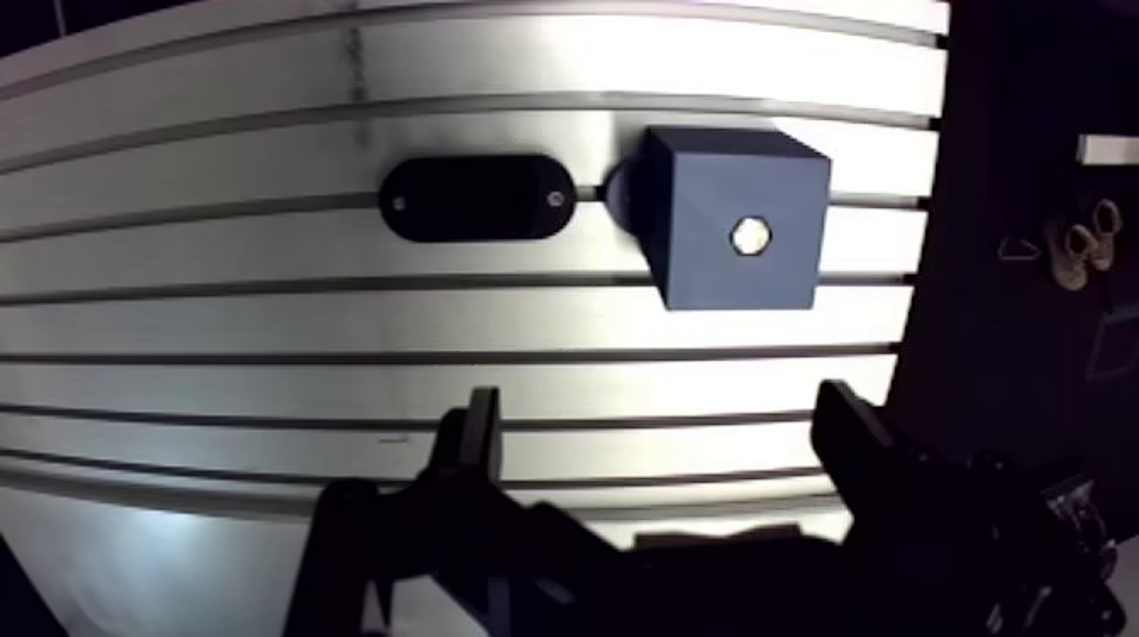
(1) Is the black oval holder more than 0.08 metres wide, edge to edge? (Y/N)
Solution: N
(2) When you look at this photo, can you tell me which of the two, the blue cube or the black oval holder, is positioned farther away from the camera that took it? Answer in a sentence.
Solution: Comparing the black oval holder and the blue cube, the more distant object is the black oval holder.
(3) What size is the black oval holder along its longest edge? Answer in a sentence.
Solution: Based on the photo, the length of the black oval holder is estimated at 0.104 metres.
